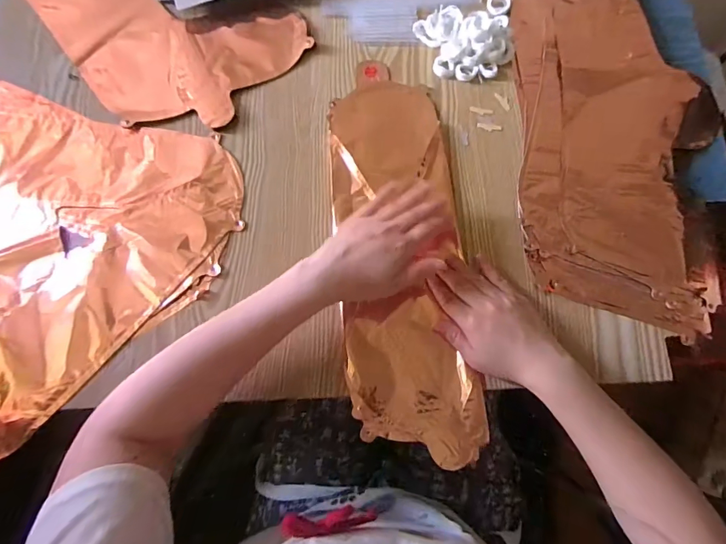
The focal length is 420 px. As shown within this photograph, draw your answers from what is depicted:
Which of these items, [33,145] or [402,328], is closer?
[402,328]

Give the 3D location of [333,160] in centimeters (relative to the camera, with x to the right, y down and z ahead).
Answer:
(-3.0, -12.6, 47.5)

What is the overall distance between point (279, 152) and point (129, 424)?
30.8cm

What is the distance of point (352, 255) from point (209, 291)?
176 mm

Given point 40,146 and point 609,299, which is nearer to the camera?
point 609,299

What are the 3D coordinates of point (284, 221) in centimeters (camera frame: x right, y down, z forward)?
(-8.5, -5.6, 47.2)

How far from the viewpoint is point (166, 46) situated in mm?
546

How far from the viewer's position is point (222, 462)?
1.790ft

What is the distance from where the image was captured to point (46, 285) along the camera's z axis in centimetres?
47.4

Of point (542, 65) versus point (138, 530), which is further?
point (542, 65)

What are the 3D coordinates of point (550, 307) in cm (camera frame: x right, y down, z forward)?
(19.4, 3.6, 40.8)

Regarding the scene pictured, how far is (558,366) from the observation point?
0.354 metres

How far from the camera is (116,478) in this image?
0.981 ft

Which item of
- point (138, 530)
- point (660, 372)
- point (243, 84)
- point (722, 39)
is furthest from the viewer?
point (722, 39)

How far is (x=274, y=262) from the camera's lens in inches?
18.27

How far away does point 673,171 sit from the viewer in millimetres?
434

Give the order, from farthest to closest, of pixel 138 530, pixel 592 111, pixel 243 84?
pixel 243 84 → pixel 592 111 → pixel 138 530

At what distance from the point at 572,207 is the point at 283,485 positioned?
480 mm

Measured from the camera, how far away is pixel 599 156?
43.3cm

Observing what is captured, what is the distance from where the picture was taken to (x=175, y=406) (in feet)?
1.172

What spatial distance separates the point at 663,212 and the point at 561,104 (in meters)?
0.165

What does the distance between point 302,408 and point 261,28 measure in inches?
18.64

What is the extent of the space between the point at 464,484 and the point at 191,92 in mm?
574
